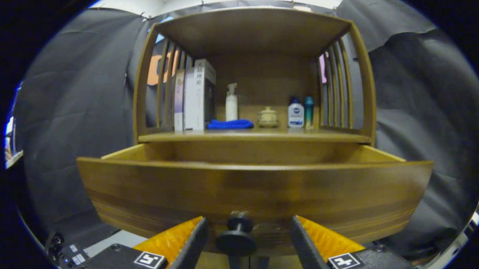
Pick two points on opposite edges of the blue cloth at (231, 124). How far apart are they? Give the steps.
Real size: about 14.2 cm
Edge pixels: (208, 124), (253, 124)
Apparent size = 253 - 208 = 45 px
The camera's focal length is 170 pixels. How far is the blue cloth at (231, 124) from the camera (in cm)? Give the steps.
Distance = focal length * real size / apparent size = 170 * 14.2 / 45 = 53.6 cm
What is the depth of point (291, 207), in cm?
15.2
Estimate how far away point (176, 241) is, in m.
0.099
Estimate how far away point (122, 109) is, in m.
0.894
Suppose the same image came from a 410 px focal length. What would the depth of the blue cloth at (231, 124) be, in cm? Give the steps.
Distance = focal length * real size / apparent size = 410 * 14.2 / 45 = 129.4 cm
